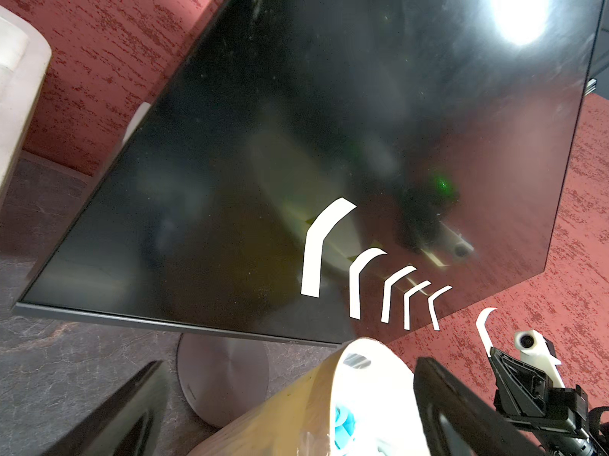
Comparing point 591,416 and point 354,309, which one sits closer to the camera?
point 354,309

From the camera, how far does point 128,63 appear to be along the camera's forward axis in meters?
0.39

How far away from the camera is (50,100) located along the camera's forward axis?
0.39 meters

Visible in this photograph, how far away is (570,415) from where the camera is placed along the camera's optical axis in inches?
13.35

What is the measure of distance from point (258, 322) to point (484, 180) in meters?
0.25

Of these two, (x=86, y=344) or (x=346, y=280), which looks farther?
(x=86, y=344)

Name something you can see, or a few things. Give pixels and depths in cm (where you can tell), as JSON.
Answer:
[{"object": "glossy black monitor", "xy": [285, 118], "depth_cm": 12.0}, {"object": "end note", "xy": [482, 328]}]

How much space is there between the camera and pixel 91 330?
0.35 metres

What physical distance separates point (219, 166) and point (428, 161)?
0.13m

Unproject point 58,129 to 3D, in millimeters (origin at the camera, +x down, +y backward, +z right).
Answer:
(-162, -424, -430)

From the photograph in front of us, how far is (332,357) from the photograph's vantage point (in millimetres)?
259

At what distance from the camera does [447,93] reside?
0.443 ft

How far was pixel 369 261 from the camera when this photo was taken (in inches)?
9.99

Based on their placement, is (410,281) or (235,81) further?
(410,281)

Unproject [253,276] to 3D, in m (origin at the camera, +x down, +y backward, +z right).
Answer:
(0.038, -0.216, -0.044)

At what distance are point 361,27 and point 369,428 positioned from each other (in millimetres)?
375

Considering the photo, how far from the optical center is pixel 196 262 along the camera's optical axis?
18.1cm

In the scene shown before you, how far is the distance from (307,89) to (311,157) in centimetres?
3.5
